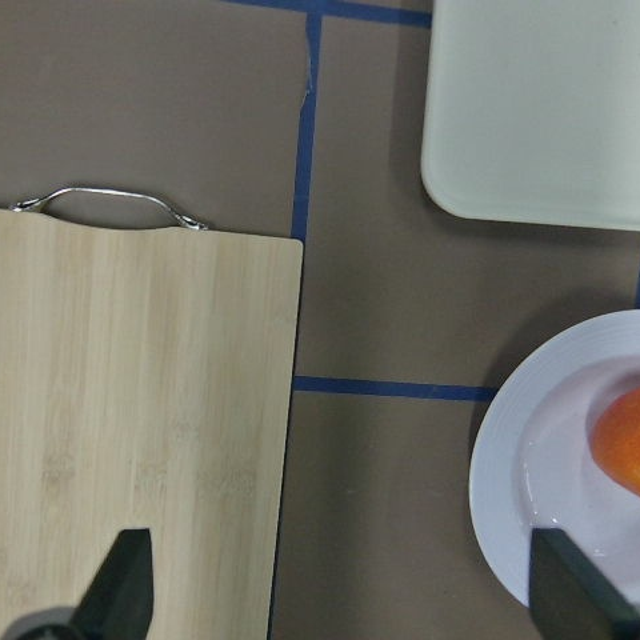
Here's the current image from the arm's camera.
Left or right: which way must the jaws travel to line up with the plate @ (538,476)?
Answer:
right
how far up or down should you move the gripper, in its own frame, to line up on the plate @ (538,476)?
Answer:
3.1 inches down
